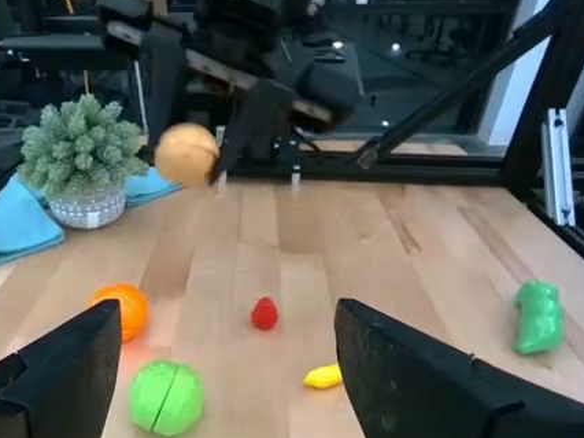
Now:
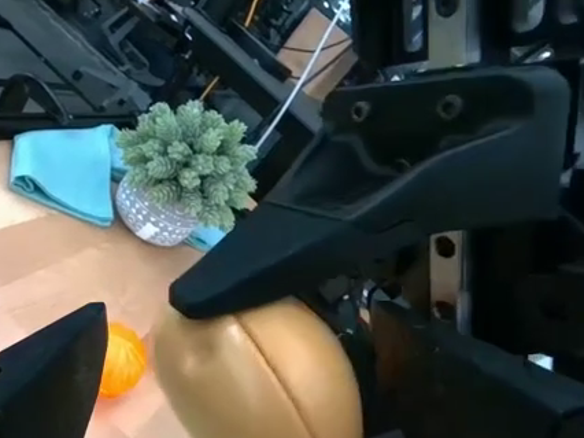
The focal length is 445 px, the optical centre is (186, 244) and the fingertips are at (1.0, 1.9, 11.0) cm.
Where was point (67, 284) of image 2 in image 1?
[64, 291]
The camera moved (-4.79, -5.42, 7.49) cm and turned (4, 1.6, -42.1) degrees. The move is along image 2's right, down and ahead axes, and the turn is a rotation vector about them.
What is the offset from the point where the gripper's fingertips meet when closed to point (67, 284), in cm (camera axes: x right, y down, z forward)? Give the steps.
Same point in image 1: (64, 291)
Lens distortion: small
Corrected for the turn = (64, 291) rotated by (-4, -1.6, 42.1) degrees = (40, 221)
Disparity in y = 221 - 284 = -63 px
Pixels from centre = 221 - 244 = -23 px
Depth = (focal length · move down - pixels from centre · move ahead) / disparity = (445 · (-5.42) - (-23) · 7.49) / (-63) = (-2411.9 - (-172.27)) / (-63) = -2239.63 / (-63) = 35.5 cm
Right of the camera = (x - centre x) · depth / focal length = (67 - 186) · 35.5 / 445 = -9.5 cm
Down from the camera = (y - centre y) · depth / focal length = (284 - 244) · 35.5 / 445 = 3.2 cm
Offset = (right, down, depth) - fingertips = (-9.5, 3.2, 35.5) - (1.0, 1.9, 11.0) = (-10.5, 1.3, 24.5) cm
Would the fingertips close on that exact spot? no
